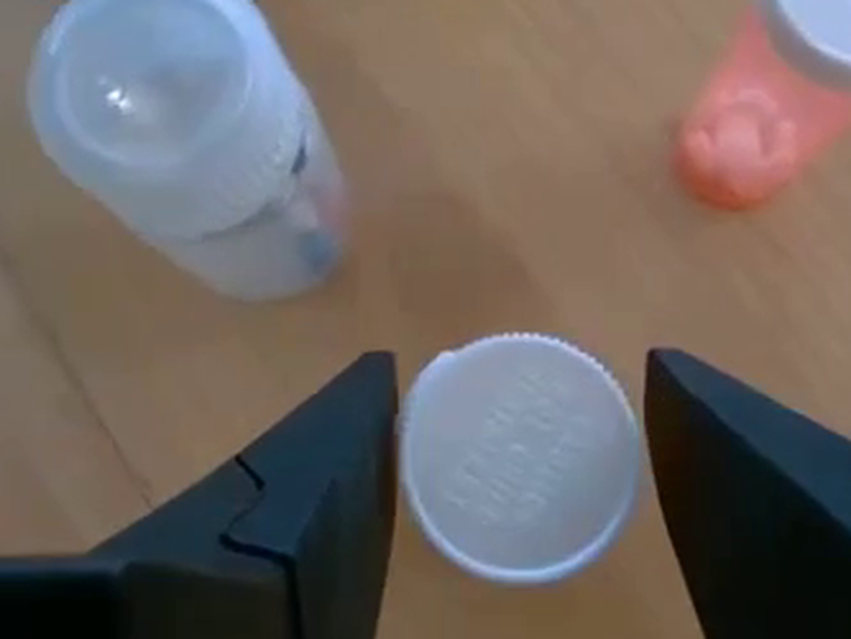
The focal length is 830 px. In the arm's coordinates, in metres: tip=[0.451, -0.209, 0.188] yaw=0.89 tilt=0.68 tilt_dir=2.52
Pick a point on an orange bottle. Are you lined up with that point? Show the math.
Orange bottle: pixel (512, 458)
Spot straight below the gripper: (533, 381)
Gap right in the picture ≈ -0.003 m
Gap up in the picture ≈ -0.010 m
Picture right, in the arm's axes = (cos(yaw), sin(yaw)) = (cos(0.89), sin(0.89)) = (0.629, 0.777)
Picture up, in the arm's axes = (-sin(yaw), cos(yaw)) = (-0.777, 0.629)
Move = gap right * picture right + gap up * picture up = -0.003 * (0.629, 0.777) + (-0.010) * (-0.777, 0.629) = (0.006, -0.009) m
Target = tip + move = (0.451, -0.209) + (0.006, -0.009) = (0.457, -0.218) m
Distance to move = sqrt(0.006^2 + (-0.009)^2) = 0.011 m
Lined up (within 0.02 m)? 0.011 < 0.02, so yes
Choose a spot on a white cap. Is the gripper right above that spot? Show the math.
White cap: pixel (824, 37)
Spot straight below the gripper: (533, 381)
Gap right in the picture ≈ 0.036 m
Gap up in the picture ≈ 0.040 m
Picture right, in the arm's axes = (cos(yaw), sin(yaw)) = (cos(0.89), sin(0.89)) = (0.629, 0.777)
Picture up, in the arm's axes = (-sin(yaw), cos(yaw)) = (-0.777, 0.629)
Move = gap right * picture right + gap up * picture up = 0.036 * (0.629, 0.777) + 0.040 * (-0.777, 0.629) = (-0.008, 0.053) m
Target = tip + move = (0.451, -0.209) + (-0.008, 0.053) = (0.443, -0.156) m
Distance to move = sqrt((-0.008)^2 + 0.053^2) = 0.054 m
Lined up (within 0.02 m)? 0.054 >= 0.02, so no
